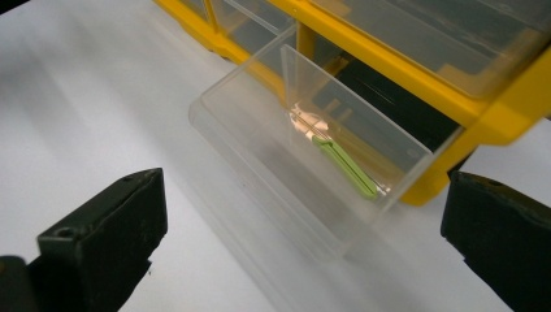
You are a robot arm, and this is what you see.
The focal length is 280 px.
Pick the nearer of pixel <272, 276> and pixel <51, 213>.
pixel <272, 276>

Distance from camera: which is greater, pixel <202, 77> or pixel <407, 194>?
pixel <202, 77>

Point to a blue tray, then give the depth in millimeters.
No blue tray in view

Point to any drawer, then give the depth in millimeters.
<306, 161>, 255 millimeters

